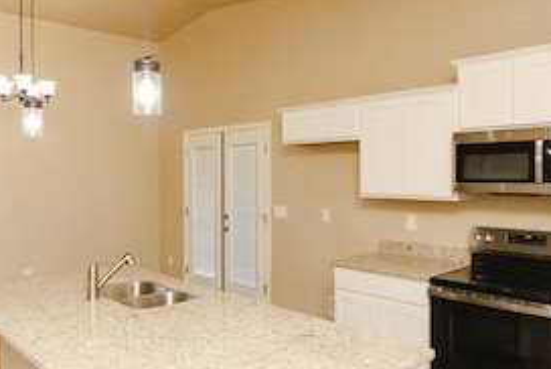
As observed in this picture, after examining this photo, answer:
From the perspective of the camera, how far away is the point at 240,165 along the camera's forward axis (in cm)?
569

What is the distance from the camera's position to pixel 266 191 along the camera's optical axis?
535 centimetres

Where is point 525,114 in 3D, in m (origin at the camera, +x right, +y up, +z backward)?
(1.45, 0.40, -2.99)

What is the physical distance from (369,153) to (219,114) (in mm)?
2427

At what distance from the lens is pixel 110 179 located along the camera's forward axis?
655cm

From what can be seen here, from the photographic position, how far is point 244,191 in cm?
565

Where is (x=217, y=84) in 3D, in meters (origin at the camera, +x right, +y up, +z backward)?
(-0.62, 1.11, -5.91)

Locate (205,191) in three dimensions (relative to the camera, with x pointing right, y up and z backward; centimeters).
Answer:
(-79, -8, -619)

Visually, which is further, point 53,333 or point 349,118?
point 349,118

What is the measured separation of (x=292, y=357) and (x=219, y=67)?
448 cm

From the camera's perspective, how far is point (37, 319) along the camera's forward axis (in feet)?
7.92

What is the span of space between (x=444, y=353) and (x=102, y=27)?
5134mm

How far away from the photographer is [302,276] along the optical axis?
16.3 feet

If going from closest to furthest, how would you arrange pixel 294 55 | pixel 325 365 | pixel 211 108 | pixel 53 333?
pixel 325 365 → pixel 53 333 → pixel 294 55 → pixel 211 108

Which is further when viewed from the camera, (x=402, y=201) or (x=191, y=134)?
(x=191, y=134)

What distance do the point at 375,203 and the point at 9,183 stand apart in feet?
12.9

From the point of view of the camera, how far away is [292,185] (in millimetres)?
5076

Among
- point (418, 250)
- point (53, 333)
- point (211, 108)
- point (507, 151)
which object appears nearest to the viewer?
point (53, 333)

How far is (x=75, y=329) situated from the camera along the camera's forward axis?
2.26 meters

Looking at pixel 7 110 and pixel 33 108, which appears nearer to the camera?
pixel 33 108

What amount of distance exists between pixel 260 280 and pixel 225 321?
312 centimetres

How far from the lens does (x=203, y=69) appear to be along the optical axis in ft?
20.0

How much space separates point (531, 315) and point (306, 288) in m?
2.47
